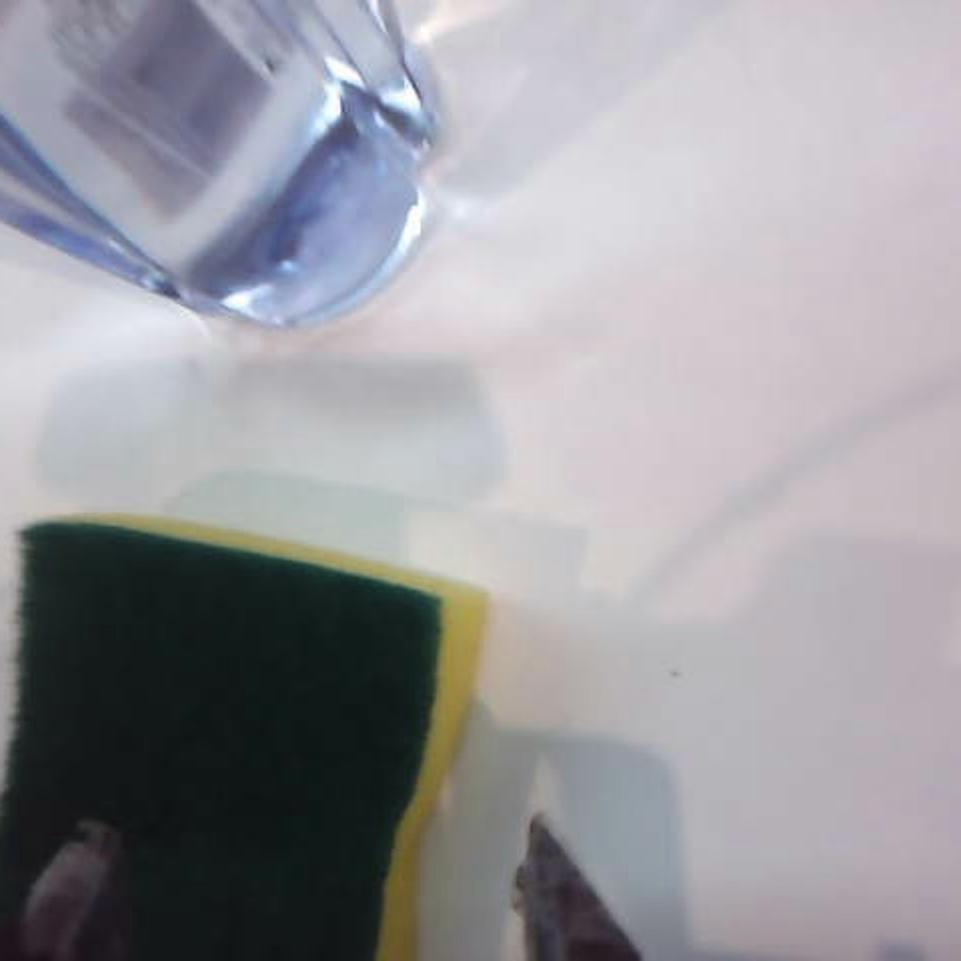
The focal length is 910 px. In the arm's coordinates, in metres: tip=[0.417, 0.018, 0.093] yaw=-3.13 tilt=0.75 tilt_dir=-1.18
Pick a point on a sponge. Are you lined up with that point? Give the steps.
Sponge: at (227, 739)
Going straight down, the gripper lands at: (433, 777)
Error right in the picture ~ -0.030 m
Error up in the picture ~ 0.003 m
Picture right, in the arm's axes = (cos(yaw), sin(yaw)) = (cos(-3.13), sin(-3.13)) = (-1.000, -0.012)
Picture up, in the arm's axes = (-sin(yaw), cos(yaw)) = (0.012, -1.000)
Move = error right * picture right + error up * picture up = -0.030 * (-1.000, -0.012) + 0.003 * (0.012, -1.000) = (0.030, -0.003) m
New position = tip + move = (0.417, 0.018) + (0.030, -0.003) = (0.447, 0.015) m
Length of the move = sqrt(0.030**2 + (-0.003)**2) = 0.030 m
Lined up (within 0.02 m)? 0.030 >= 0.02, so no
